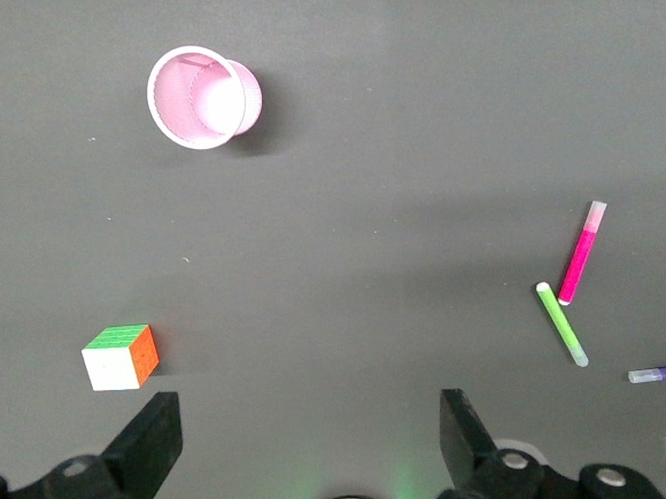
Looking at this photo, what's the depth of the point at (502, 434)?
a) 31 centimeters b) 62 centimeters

b)

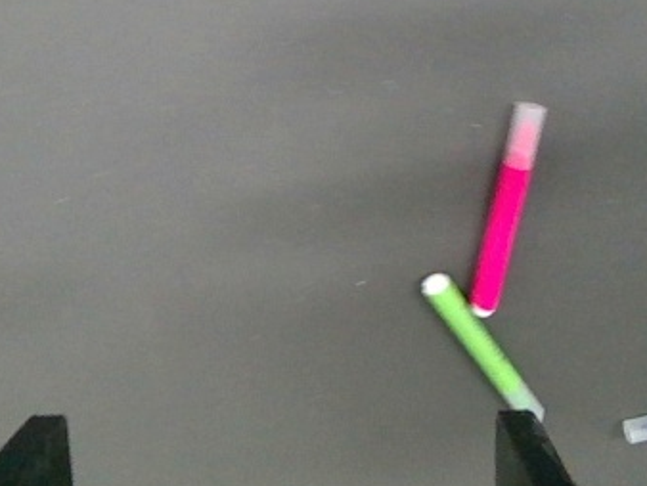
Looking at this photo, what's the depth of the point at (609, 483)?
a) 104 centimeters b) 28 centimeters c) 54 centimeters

c)

